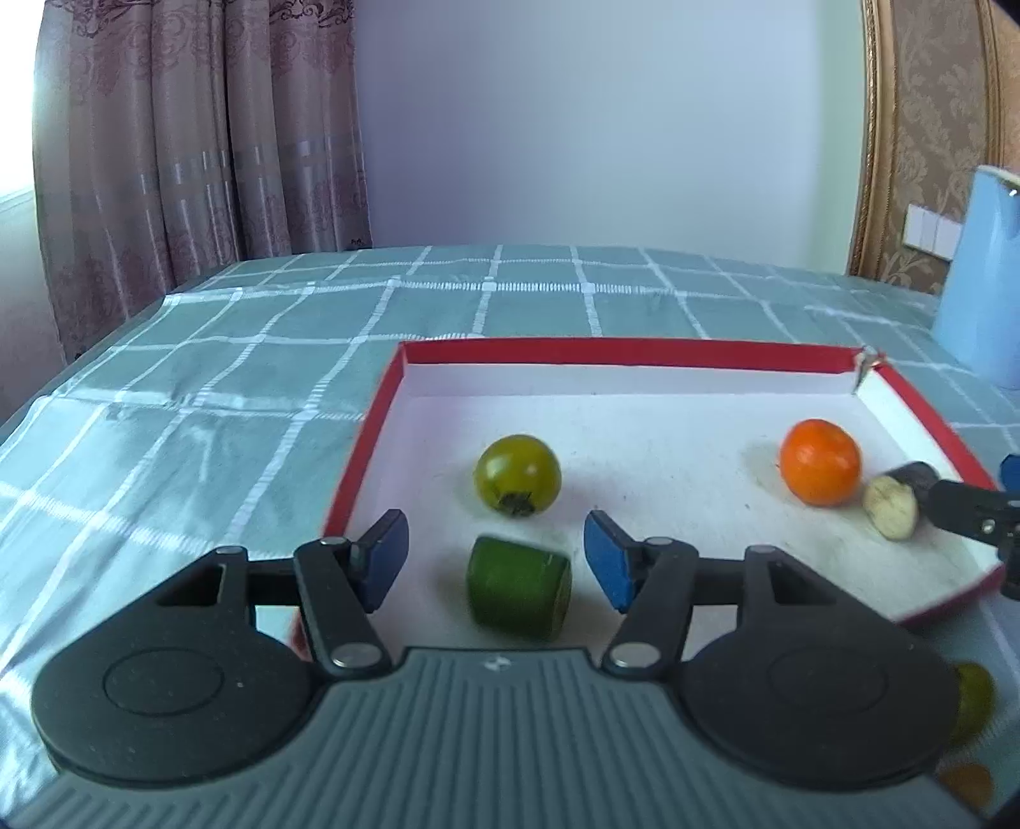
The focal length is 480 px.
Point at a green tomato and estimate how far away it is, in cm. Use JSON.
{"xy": [518, 479], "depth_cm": 18.2}
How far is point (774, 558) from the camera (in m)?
0.086
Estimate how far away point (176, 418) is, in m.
0.261
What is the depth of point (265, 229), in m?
0.857
